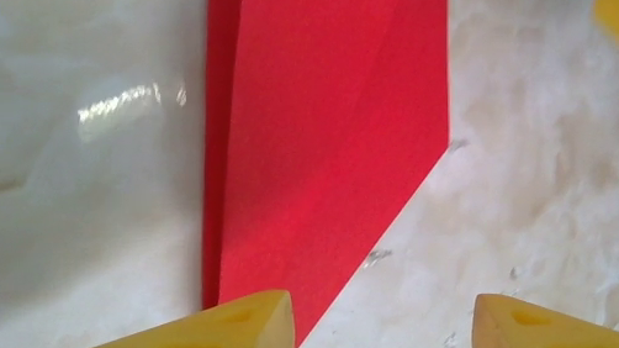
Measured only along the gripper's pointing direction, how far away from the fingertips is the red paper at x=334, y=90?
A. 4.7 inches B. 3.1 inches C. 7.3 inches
B
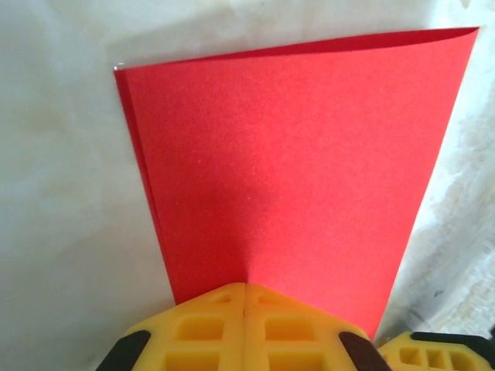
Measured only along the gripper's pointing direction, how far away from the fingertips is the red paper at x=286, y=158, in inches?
0.3 inches
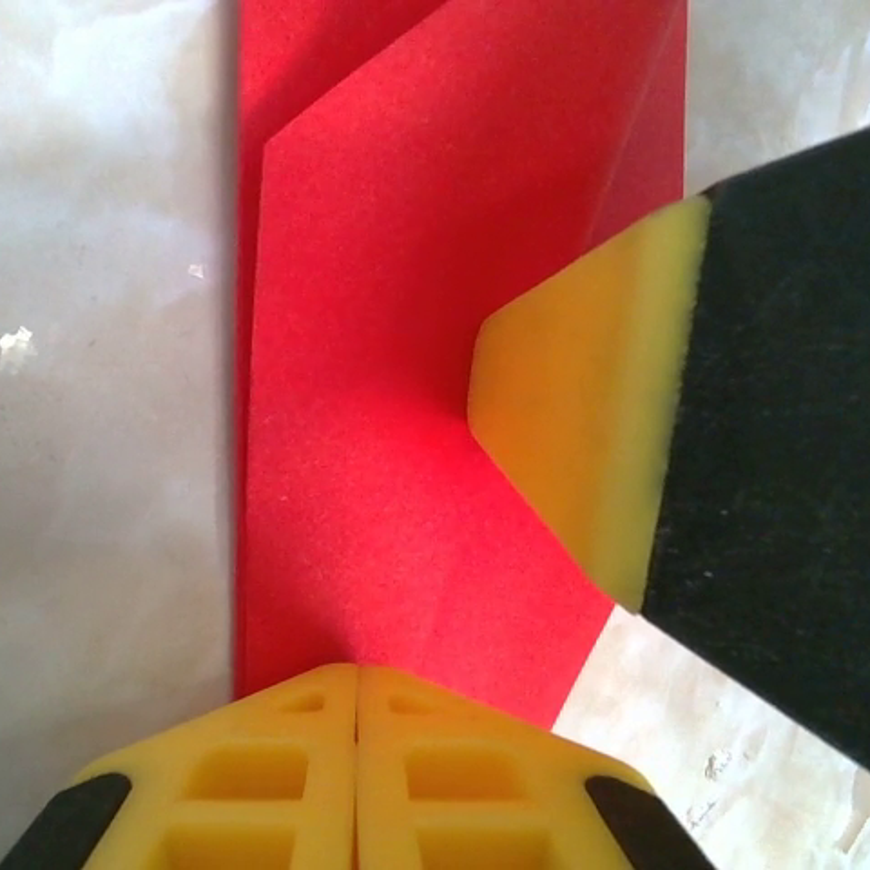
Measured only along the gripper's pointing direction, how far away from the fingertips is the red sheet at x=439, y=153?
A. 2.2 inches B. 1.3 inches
B
